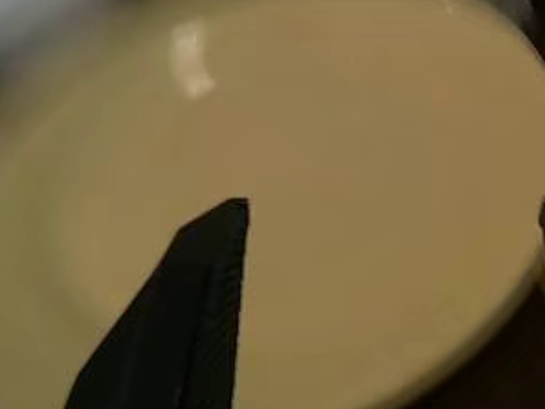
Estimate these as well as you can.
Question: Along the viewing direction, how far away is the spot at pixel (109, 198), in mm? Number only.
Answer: 260

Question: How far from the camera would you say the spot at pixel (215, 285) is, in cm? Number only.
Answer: 8.6

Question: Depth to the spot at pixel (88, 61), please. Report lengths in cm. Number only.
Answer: 30.2

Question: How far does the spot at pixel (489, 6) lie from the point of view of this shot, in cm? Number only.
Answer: 26.6

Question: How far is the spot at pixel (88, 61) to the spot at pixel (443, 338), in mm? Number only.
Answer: 190

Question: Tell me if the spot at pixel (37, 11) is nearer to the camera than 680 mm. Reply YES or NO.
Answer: YES.

